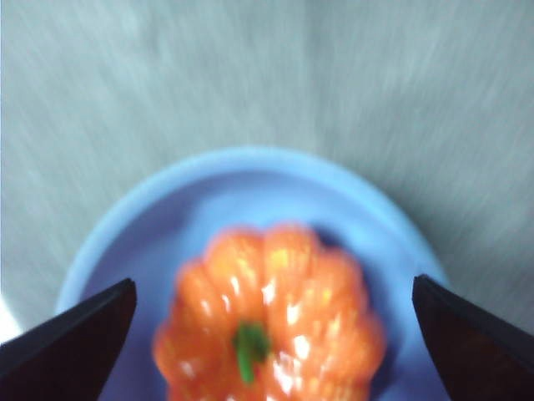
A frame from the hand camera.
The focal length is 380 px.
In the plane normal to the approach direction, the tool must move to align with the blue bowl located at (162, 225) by 4.5 centimeters to the left and 0.8 centimeters up.
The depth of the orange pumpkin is 12.2 centimeters.
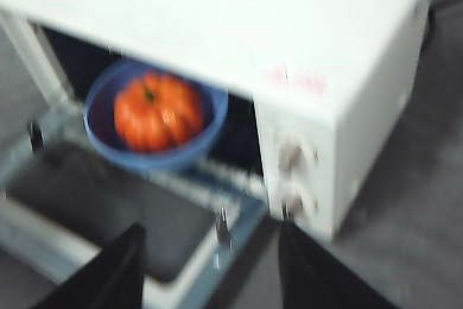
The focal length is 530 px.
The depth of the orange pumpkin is 47.2 centimeters.
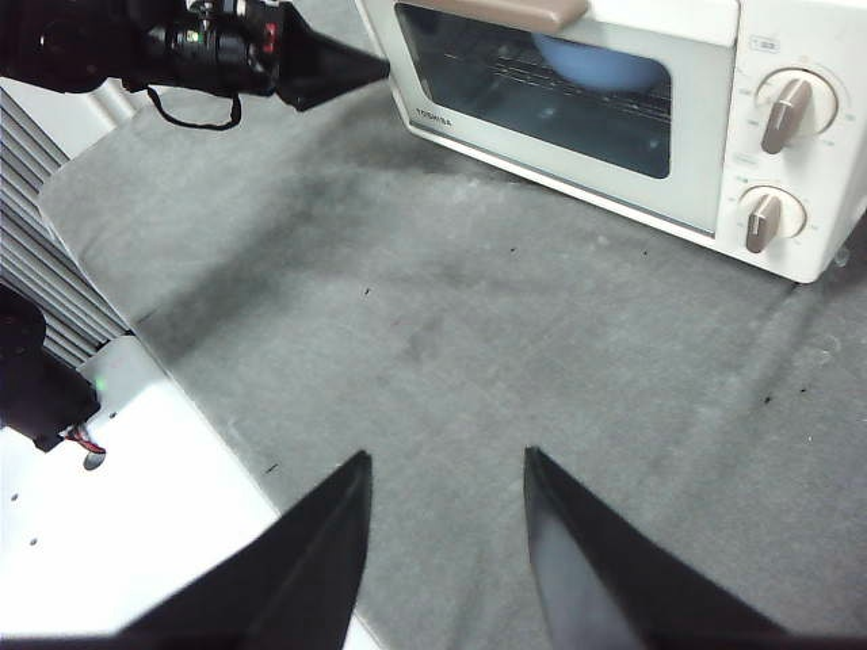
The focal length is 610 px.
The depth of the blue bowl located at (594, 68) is 36.7 centimeters.
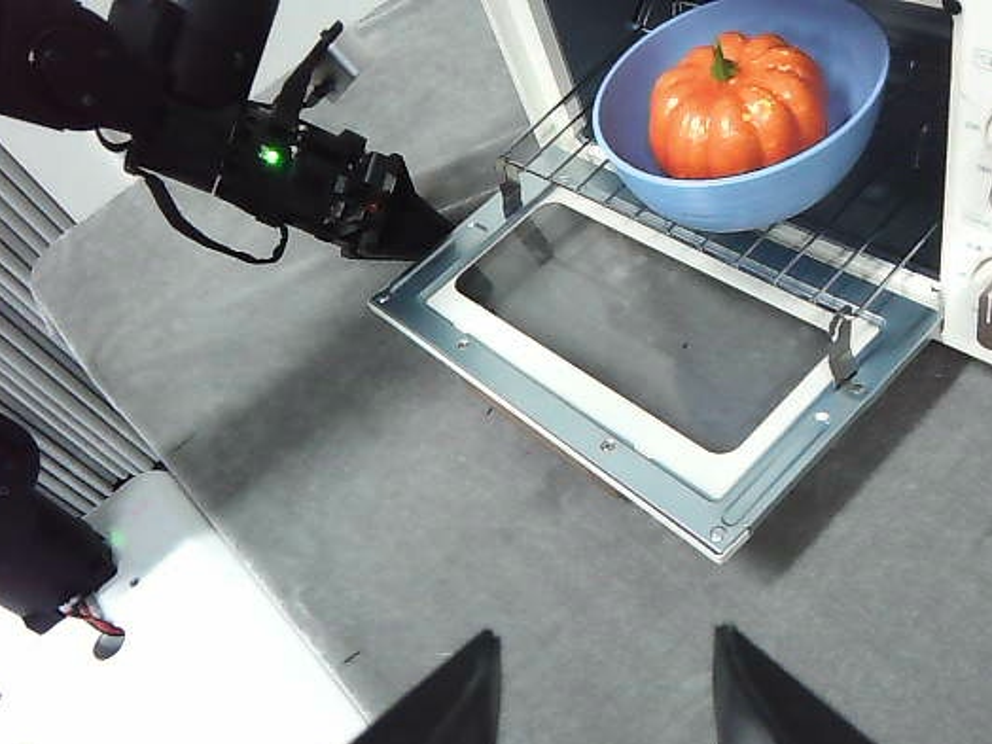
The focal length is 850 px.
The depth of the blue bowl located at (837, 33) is 39.4 centimeters.
